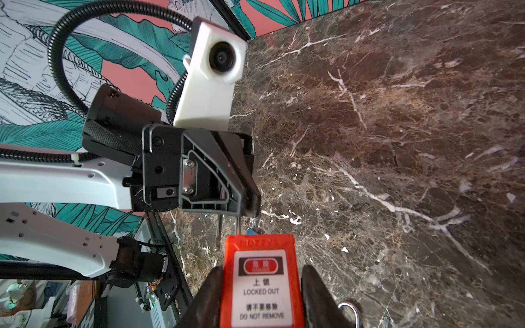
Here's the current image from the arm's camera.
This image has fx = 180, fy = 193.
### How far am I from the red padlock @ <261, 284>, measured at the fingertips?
0.9 cm.

